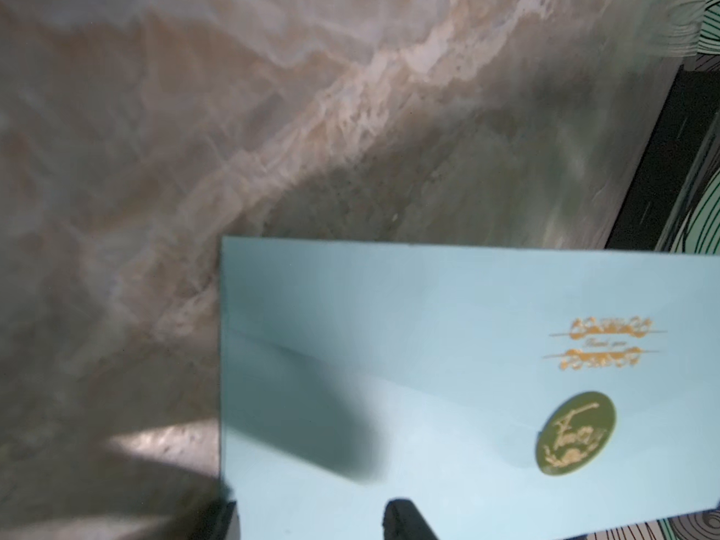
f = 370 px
<question>What distance lies between the light blue envelope located at x=406, y=359 and the tips of the gripper (centimeters)?</question>
<answer>I'd put it at 4.5 cm.</answer>
